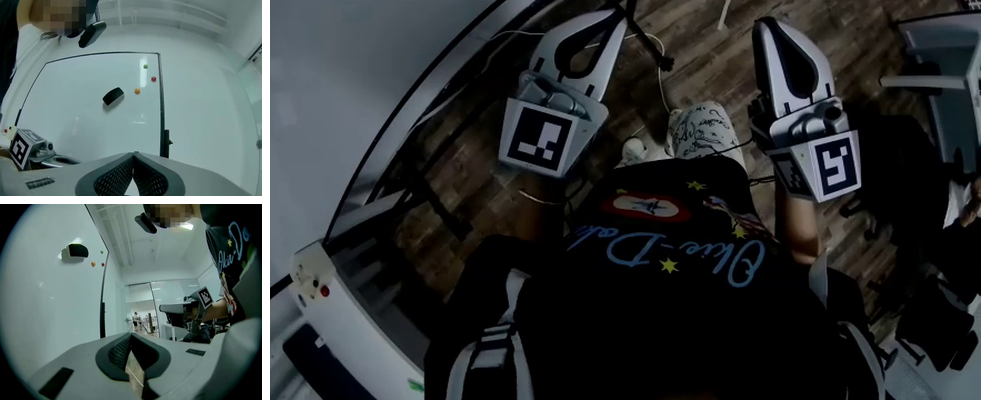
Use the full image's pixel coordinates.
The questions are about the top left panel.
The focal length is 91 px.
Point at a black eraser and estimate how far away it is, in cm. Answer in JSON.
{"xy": [113, 96], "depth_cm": 43.2}
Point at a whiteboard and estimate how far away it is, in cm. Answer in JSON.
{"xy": [81, 122], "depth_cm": 42.3}
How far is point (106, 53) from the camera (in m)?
0.624
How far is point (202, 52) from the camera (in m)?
1.166
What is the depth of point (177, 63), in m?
1.026
